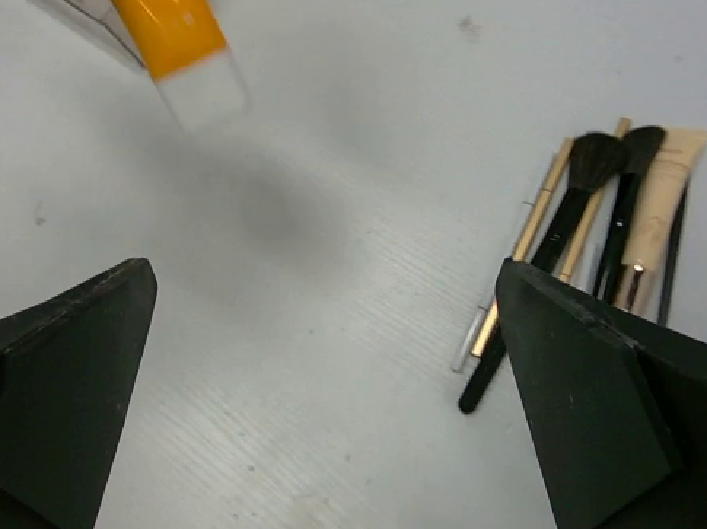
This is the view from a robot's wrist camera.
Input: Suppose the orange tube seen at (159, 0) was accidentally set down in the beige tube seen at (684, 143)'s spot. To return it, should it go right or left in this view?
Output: Left.
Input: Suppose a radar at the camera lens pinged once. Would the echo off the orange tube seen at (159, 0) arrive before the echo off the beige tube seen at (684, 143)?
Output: Yes.
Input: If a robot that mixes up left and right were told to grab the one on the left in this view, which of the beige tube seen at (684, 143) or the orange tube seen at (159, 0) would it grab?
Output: The beige tube.
